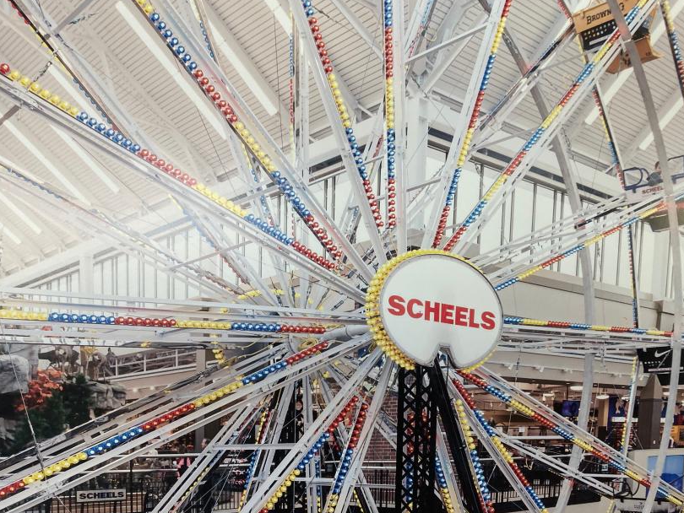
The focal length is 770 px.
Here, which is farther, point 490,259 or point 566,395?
point 566,395

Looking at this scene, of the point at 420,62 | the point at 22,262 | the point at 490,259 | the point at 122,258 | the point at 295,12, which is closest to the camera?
the point at 295,12

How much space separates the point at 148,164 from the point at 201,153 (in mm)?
17912

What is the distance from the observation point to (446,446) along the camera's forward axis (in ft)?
32.9

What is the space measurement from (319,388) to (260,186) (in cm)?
344

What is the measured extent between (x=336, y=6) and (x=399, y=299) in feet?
41.2

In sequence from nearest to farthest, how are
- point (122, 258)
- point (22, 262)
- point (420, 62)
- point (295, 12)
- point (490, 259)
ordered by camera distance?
point (295, 12) → point (490, 259) → point (420, 62) → point (22, 262) → point (122, 258)

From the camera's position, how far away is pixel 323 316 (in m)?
8.94

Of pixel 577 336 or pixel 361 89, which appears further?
pixel 361 89

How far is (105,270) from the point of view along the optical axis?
30045 mm

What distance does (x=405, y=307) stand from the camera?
867cm

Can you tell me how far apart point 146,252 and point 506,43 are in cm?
661

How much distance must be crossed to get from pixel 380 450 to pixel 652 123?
38.0ft

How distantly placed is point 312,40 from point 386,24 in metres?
1.10

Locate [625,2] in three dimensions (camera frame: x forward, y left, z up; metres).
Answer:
(11.99, -4.39, 3.93)

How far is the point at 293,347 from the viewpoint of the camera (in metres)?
11.5

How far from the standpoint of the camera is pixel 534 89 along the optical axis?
1194cm

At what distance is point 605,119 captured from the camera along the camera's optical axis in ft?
40.7

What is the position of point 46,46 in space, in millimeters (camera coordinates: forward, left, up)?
(8248, 3127, 2223)

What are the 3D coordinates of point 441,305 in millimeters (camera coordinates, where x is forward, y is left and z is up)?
(8857, -1141, -559)

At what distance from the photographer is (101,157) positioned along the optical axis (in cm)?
2409

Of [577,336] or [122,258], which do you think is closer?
[577,336]

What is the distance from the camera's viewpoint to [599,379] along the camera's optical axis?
25.6 metres
